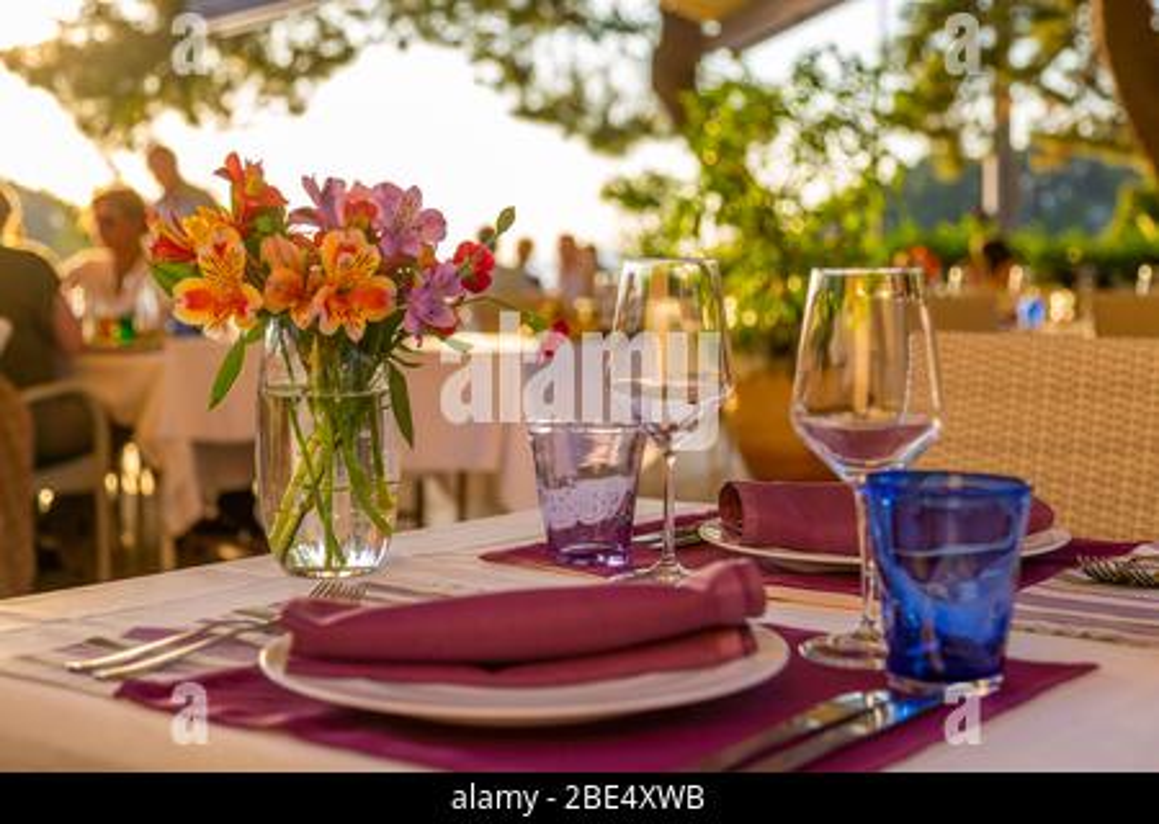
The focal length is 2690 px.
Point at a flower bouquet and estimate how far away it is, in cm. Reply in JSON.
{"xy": [325, 341], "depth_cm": 174.4}
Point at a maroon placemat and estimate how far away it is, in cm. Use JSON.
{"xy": [596, 737], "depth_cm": 132.4}
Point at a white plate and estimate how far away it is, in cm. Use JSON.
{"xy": [537, 699], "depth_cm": 132.8}
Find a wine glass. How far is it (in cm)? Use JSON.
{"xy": [864, 408], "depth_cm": 155.4}
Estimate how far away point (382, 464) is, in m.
1.781
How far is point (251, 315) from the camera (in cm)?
169.8
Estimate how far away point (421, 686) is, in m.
1.351
